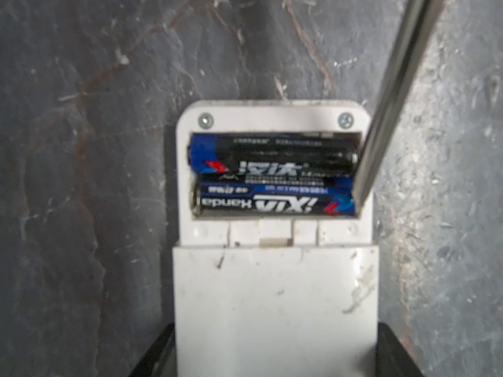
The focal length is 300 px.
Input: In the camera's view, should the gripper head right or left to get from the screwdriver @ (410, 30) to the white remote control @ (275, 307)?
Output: Left
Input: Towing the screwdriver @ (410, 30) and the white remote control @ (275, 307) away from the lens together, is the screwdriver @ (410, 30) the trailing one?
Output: Yes
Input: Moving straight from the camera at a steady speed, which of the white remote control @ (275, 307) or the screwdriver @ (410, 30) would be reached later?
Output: The white remote control
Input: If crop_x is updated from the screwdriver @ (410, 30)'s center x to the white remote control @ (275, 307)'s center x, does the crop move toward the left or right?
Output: Left
